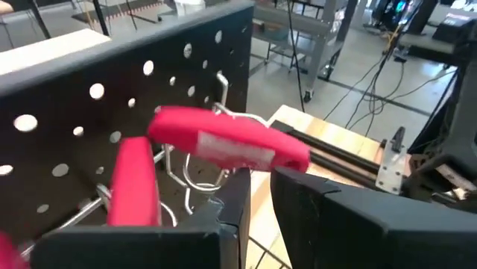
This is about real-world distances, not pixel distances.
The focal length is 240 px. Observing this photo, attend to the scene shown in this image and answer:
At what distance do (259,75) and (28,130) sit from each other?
2658mm

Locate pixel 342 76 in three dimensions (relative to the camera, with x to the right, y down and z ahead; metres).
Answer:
(1.119, -0.659, 2.636)

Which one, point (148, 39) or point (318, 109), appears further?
point (318, 109)

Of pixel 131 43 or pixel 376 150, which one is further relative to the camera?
pixel 376 150

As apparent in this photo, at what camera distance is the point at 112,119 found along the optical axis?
0.112 m

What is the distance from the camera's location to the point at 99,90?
10.1 cm

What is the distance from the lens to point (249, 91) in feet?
7.821

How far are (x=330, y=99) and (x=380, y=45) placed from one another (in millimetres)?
1767

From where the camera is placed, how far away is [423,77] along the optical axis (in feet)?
9.185

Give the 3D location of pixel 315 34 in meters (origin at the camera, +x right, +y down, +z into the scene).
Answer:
(0.576, -0.794, 1.858)

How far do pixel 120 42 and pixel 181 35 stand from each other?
3.2cm

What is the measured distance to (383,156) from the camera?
2.066ft

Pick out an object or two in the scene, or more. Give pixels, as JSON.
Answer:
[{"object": "glossy red handle", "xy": [222, 140]}]

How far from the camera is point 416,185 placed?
0.504 meters

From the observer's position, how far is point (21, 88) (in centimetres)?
7.9

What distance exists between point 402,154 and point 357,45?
3207 millimetres

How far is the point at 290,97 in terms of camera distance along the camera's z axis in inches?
91.68

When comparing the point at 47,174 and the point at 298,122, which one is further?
the point at 298,122
